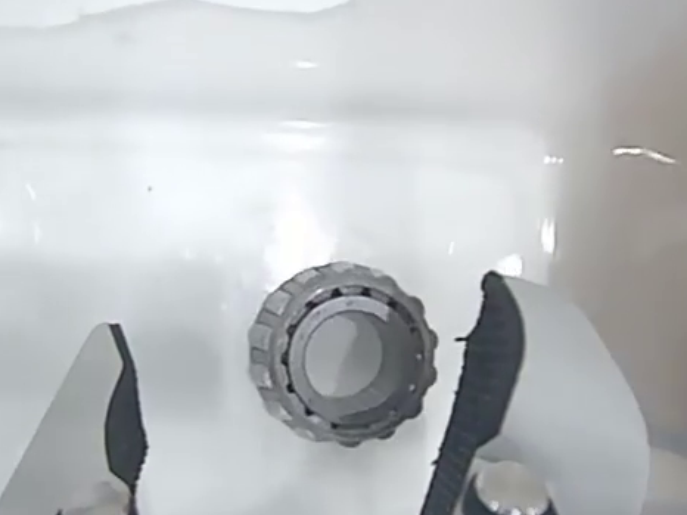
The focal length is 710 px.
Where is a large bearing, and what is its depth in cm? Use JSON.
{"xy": [339, 341], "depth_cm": 14.2}
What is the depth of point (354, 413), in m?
0.142
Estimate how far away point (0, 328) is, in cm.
15.3
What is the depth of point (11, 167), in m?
0.151
